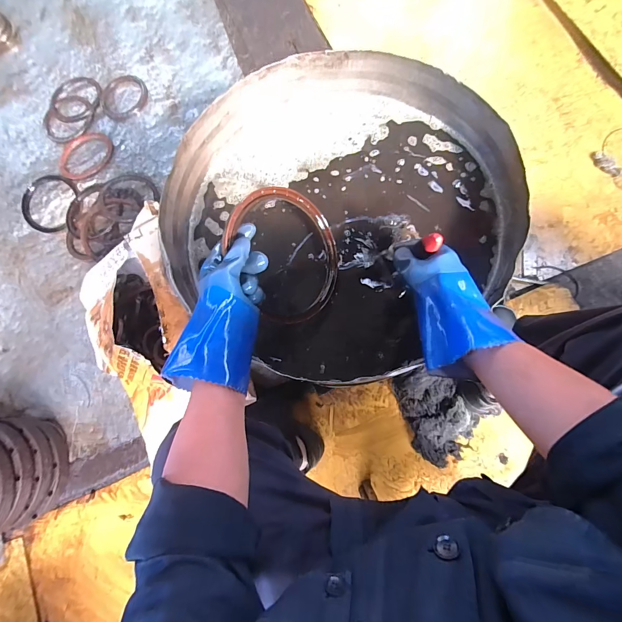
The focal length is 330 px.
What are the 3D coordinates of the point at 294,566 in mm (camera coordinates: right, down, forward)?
(-18, 282, 361)

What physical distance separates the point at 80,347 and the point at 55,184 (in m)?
0.483

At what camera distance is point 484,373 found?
0.365 metres

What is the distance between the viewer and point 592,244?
84.4 centimetres

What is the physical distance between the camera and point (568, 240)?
0.852m

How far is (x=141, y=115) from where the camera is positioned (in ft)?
3.177

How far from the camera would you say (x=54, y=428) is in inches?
31.63

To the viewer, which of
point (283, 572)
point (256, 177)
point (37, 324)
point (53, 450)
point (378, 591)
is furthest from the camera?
point (37, 324)

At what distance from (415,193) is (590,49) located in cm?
85.0

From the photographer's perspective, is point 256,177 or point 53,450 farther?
point 53,450

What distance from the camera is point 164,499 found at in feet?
0.968

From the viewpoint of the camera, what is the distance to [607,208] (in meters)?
0.854

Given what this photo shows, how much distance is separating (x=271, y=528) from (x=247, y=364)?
0.181 meters

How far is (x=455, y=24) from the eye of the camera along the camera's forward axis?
3.263 ft

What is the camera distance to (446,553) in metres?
0.250

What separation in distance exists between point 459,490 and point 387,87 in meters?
0.686

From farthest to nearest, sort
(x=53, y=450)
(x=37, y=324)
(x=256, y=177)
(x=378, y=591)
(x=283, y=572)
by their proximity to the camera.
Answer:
(x=37, y=324)
(x=53, y=450)
(x=256, y=177)
(x=283, y=572)
(x=378, y=591)

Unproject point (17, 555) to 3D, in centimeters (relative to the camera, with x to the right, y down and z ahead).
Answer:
(-73.4, 61.2, 81.8)

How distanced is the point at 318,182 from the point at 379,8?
848 mm

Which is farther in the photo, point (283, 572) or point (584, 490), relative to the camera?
point (283, 572)

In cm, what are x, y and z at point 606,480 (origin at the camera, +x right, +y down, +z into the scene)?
(22.6, 13.0, 25.0)

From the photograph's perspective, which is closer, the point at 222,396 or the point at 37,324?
the point at 222,396

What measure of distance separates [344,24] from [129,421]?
1329 mm
